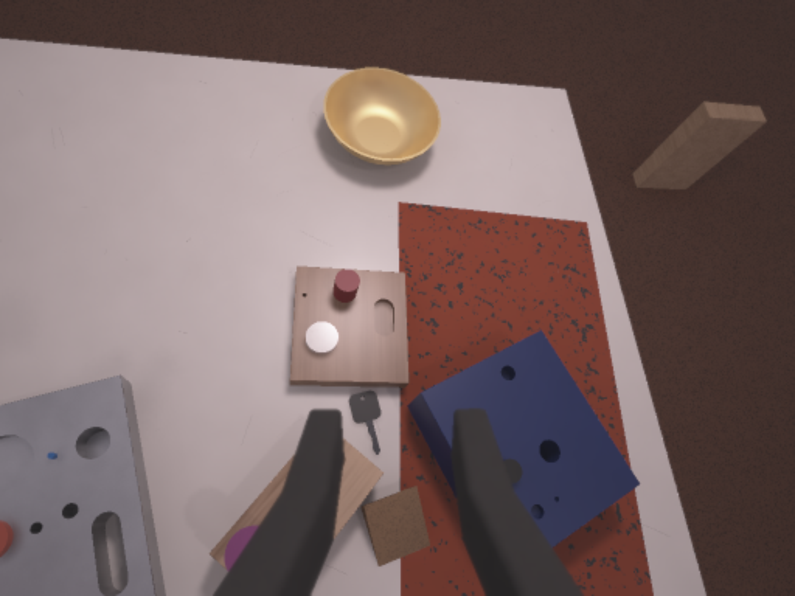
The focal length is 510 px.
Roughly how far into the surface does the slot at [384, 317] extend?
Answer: roughly 8 mm
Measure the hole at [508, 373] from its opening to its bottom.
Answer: roughly 13 mm
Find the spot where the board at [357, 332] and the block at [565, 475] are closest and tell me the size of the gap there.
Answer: roughly 17 mm
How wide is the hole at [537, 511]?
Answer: roughly 12 mm
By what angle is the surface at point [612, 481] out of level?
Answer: roughly 0°
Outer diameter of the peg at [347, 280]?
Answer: roughly 24 mm
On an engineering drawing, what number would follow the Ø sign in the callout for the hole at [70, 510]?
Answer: roughly 11 mm
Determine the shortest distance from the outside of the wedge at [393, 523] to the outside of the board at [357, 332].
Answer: roughly 94 mm
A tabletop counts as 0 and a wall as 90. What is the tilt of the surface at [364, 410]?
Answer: roughly 0°
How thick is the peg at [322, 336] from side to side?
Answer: roughly 31 mm
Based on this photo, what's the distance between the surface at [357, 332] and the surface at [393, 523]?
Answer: roughly 177 mm
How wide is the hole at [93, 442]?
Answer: roughly 25 mm
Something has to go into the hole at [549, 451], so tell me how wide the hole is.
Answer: roughly 20 mm
